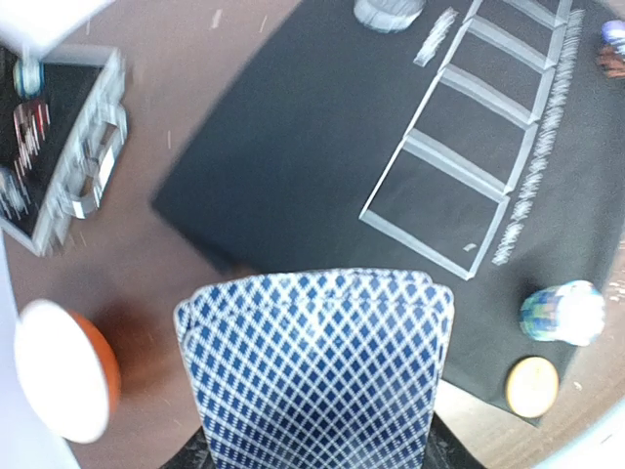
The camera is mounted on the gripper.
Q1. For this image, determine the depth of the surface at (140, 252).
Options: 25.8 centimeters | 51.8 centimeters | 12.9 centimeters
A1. 25.8 centimeters

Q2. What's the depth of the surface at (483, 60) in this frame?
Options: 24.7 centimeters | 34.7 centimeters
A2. 24.7 centimeters

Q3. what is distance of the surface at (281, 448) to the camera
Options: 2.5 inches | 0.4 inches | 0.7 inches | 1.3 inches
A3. 2.5 inches

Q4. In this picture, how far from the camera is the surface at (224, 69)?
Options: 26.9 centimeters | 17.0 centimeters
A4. 26.9 centimeters

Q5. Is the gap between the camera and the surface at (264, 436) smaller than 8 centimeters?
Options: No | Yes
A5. Yes

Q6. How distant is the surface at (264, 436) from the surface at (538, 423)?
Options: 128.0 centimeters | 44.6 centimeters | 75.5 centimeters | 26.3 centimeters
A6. 26.3 centimeters

